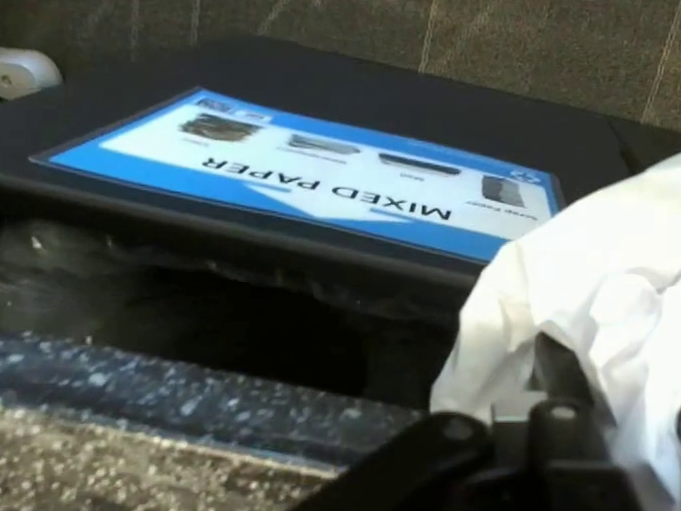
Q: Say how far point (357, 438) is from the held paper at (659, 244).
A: Estimated: 10.0 cm.
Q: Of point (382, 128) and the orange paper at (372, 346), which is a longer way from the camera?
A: I'd need a view that shows the orange paper, and this one doesn't.
